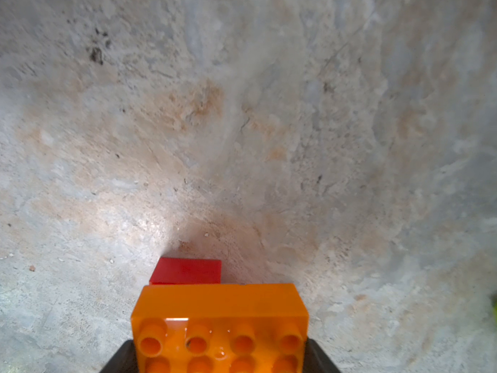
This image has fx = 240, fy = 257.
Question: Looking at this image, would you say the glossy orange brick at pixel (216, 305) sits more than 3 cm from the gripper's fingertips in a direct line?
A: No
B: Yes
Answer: A

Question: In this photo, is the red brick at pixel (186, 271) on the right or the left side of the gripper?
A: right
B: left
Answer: B

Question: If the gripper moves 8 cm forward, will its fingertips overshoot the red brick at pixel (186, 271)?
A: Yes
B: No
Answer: A

